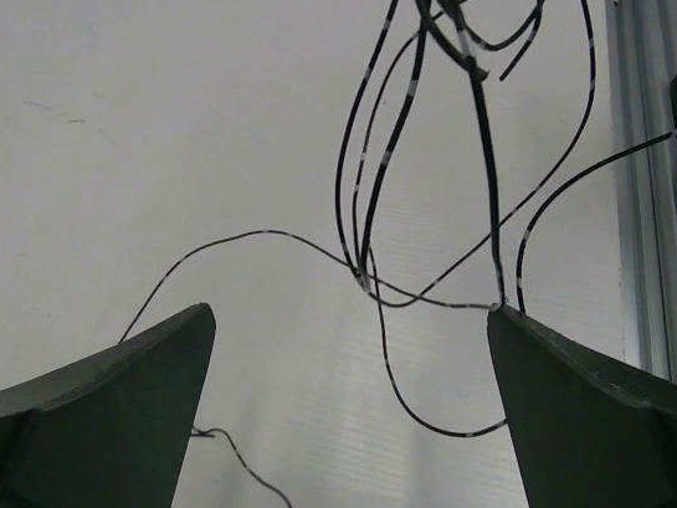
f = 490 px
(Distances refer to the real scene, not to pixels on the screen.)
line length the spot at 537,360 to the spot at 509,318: 2 cm
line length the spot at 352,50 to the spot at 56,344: 33 cm
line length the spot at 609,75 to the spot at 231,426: 41 cm
